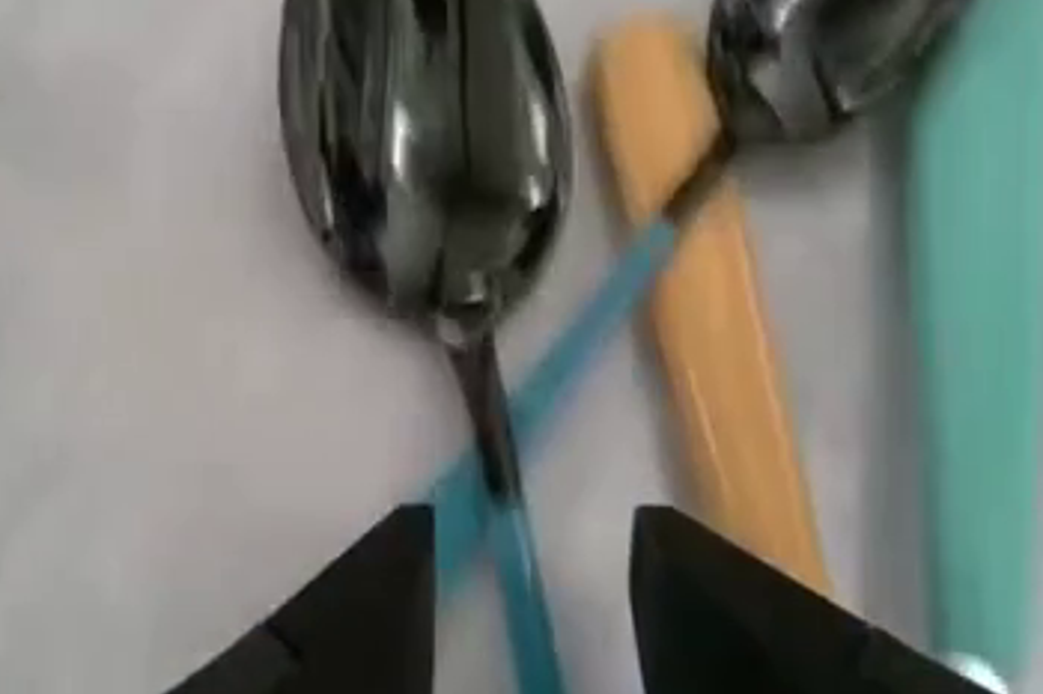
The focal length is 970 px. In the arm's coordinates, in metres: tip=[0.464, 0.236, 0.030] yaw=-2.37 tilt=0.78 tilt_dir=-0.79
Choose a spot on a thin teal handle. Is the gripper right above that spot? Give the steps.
Thin teal handle: pixel (543, 647)
Going straight down, the gripper lands at: (527, 584)
Gap right in the image ≈ 0.002 m
Gap up in the image ≈ -0.008 m
Image right, in the arm's axes = (cos(yaw), sin(yaw)) = (cos(-2.37), sin(-2.37)) = (-0.717, -0.697)
Image up, in the arm's axes = (-sin(yaw), cos(yaw)) = (0.697, -0.717)
Move = gap right * image right + gap up * image up = 0.002 * (-0.717, -0.697) + (-0.008) * (0.697, -0.717) = (-0.007, 0.004) m
New position = tip + move = (0.464, 0.236) + (-0.007, 0.004) = (0.457, 0.240) m
Length of the move = sqrt((-0.007)^2 + 0.004^2) = 0.008 m
Lined up (within 0.02 m)? 0.008 < 0.02, so yes
